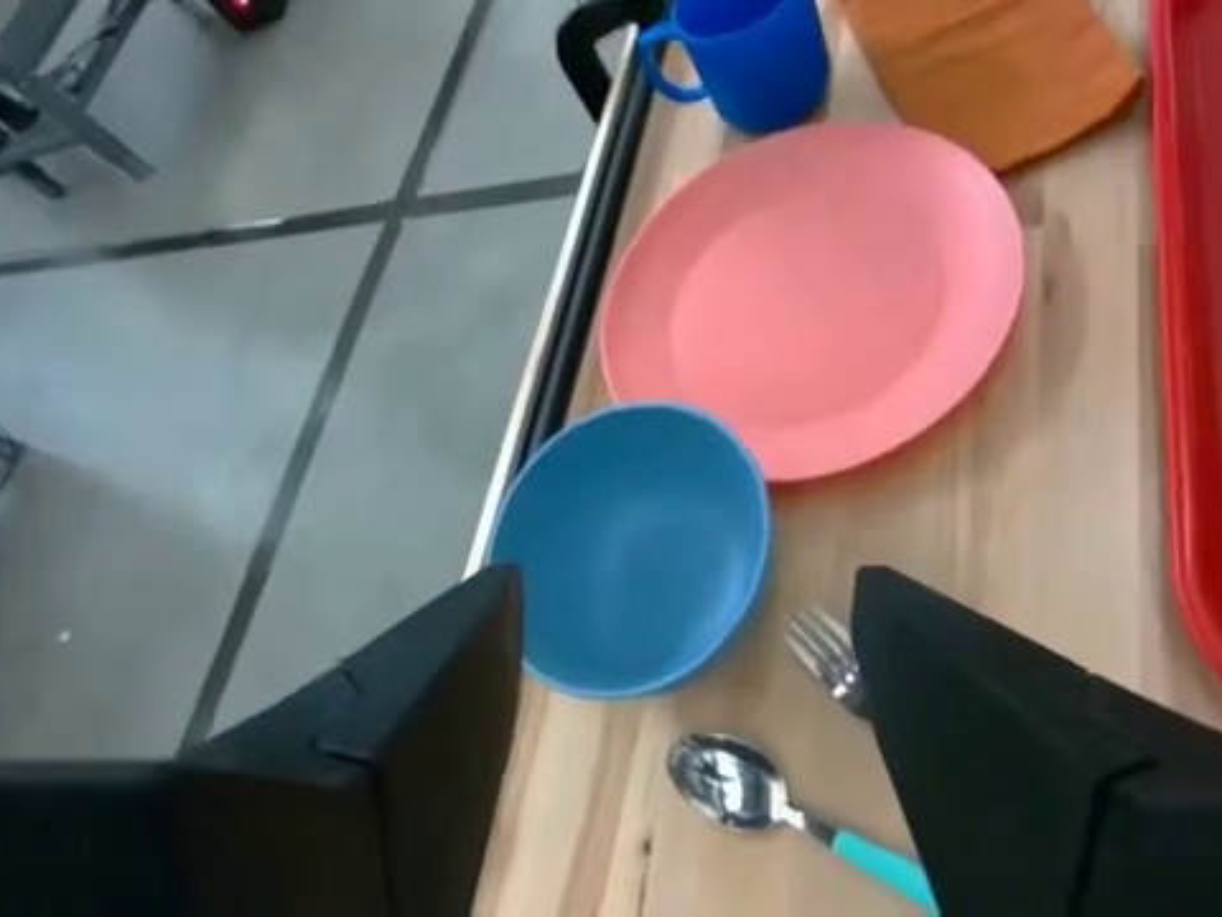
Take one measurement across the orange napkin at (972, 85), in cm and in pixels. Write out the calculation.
Actual size ~ 14.8 cm
Edge pixels: (882, 85), (1139, 85)
Size in pixels = 1139 - 882 = 257 px
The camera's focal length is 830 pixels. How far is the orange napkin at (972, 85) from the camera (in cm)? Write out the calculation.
Distance = focal length * actual size / size in pixels = 830 * 14.8 / 257 = 47.8 cm
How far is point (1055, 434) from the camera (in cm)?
40.0
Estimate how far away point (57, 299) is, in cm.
288.5
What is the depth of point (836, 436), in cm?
44.8
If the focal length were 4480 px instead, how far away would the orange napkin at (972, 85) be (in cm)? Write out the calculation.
Distance = focal length * actual size / size in pixels = 4480 * 14.8 / 257 = 258.0 cm
